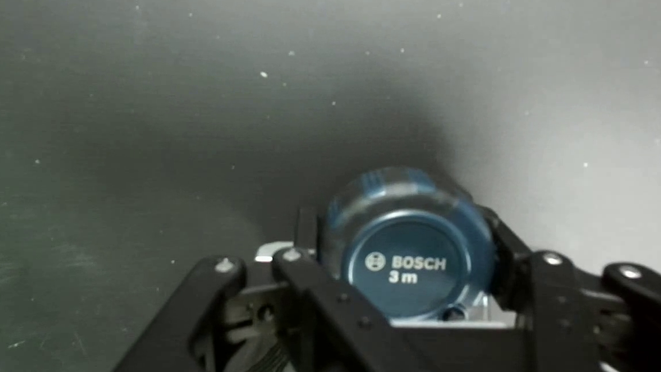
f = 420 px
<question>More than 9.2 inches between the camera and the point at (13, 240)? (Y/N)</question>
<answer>N</answer>
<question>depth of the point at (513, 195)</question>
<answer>6.8 inches</answer>
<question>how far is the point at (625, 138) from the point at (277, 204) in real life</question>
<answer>5.5 inches</answer>
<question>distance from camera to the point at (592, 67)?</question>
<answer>6.3 inches</answer>
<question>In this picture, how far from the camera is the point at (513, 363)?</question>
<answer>3.4 inches</answer>
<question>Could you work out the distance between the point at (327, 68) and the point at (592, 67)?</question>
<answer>3.9 inches</answer>
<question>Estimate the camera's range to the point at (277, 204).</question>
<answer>6.7 inches</answer>
